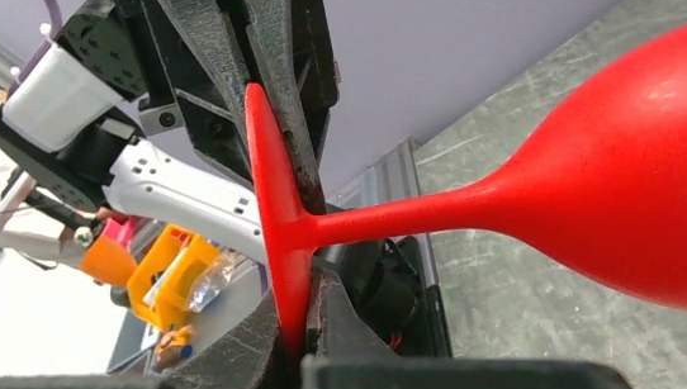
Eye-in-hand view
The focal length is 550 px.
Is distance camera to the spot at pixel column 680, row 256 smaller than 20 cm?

yes

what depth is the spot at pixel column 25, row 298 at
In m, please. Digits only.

2.798

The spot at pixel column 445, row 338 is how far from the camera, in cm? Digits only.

51.5

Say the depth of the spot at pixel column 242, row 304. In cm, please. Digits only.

82.6

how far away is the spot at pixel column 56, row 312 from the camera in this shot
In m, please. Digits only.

2.857

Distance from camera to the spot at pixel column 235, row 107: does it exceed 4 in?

yes

